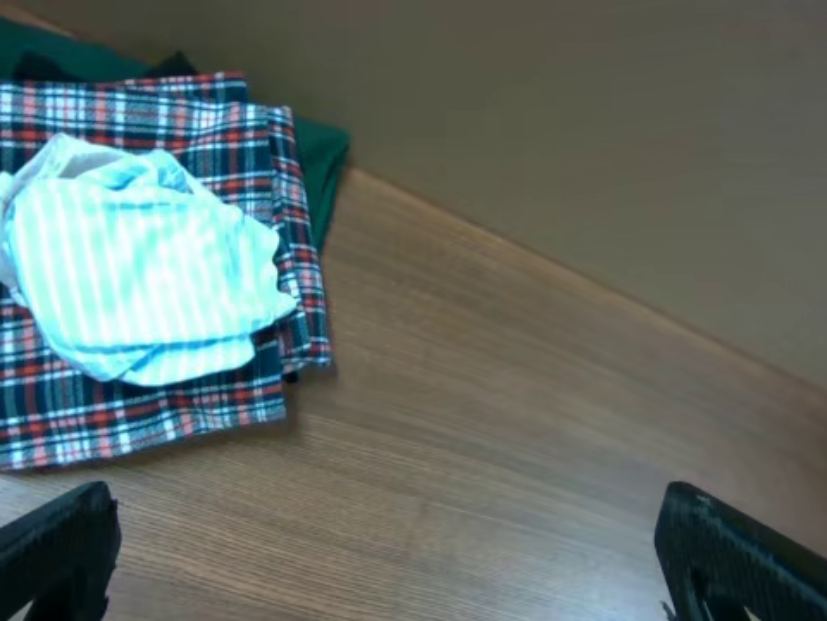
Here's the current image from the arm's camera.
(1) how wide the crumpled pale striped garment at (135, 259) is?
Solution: 0.182 m
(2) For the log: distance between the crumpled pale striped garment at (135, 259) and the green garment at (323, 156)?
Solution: 0.226 m
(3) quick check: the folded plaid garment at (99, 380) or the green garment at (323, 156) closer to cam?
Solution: The folded plaid garment
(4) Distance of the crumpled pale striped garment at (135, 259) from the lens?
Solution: 0.314 m
